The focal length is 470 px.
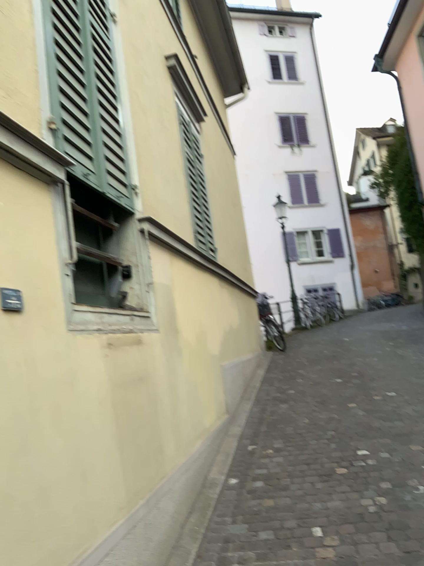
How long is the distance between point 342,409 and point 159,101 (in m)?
3.48

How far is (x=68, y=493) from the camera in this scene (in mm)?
1771

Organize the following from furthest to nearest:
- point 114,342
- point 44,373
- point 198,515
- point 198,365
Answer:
point 198,365
point 198,515
point 114,342
point 44,373

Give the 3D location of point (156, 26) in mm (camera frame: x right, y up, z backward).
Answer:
(-558, 2534, -4711)

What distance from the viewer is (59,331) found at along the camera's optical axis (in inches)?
76.3

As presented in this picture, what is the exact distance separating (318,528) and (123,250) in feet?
6.81

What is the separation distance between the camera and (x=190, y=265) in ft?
14.6

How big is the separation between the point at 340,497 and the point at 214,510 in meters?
0.83

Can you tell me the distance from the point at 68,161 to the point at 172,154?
2212 mm

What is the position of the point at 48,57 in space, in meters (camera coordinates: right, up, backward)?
(-0.80, 1.09, -2.30)

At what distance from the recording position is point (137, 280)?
10.2ft

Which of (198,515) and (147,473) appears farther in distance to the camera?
(198,515)

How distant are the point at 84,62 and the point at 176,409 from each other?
2.27 m

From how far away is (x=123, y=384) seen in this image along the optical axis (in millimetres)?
2451

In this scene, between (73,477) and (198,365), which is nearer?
(73,477)

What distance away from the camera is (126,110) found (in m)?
3.30

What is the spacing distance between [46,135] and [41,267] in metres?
0.63

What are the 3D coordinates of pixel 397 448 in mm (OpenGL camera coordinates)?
(1452, -1315, -3721)

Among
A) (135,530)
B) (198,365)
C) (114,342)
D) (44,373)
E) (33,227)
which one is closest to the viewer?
(44,373)

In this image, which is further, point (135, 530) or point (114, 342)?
point (114, 342)

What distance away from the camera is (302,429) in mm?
4414

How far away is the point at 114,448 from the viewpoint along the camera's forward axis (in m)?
2.22

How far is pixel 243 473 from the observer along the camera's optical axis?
364 centimetres
